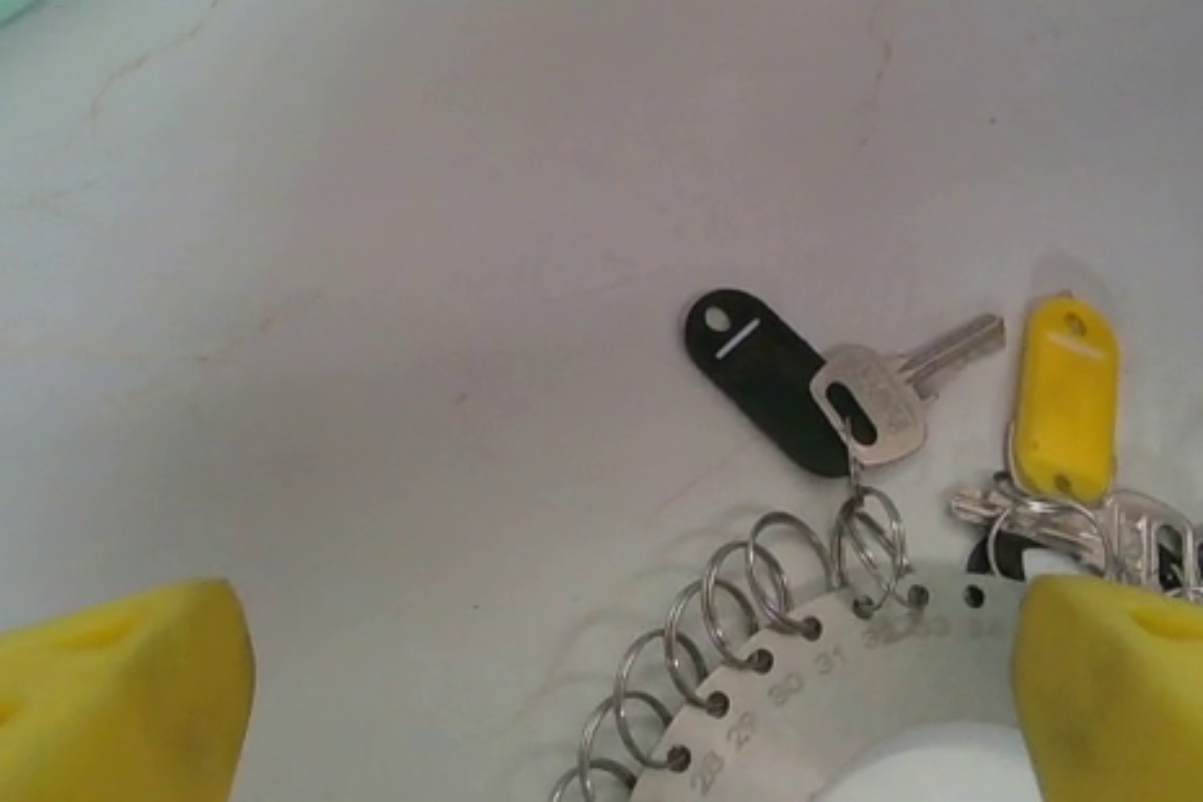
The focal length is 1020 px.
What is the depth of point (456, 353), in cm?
20.9
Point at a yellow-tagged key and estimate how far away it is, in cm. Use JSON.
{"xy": [1069, 345], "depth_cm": 22.6}
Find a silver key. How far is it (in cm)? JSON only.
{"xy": [867, 394], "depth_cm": 21.6}
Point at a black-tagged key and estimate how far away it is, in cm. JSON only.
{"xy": [743, 345], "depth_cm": 21.6}
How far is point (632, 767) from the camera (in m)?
0.179
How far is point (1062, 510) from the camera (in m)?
0.210
